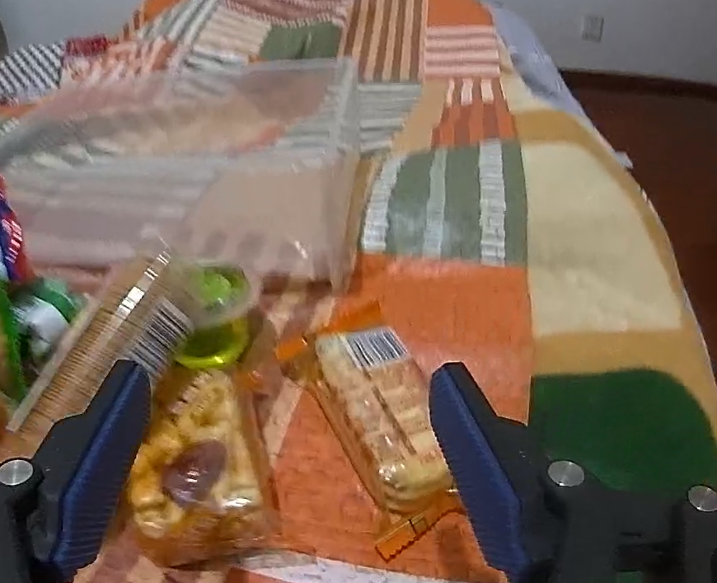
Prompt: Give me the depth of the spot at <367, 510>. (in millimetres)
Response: I'd say 180 mm.

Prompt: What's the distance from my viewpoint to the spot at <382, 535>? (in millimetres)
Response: 170 mm or so.

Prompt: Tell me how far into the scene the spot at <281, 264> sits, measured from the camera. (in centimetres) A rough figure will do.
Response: Close to 28 cm.

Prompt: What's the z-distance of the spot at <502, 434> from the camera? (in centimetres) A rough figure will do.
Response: I'd say 9 cm.

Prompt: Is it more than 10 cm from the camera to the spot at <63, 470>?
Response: no

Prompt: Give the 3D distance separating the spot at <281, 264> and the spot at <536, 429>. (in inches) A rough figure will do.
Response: 6 in or so.

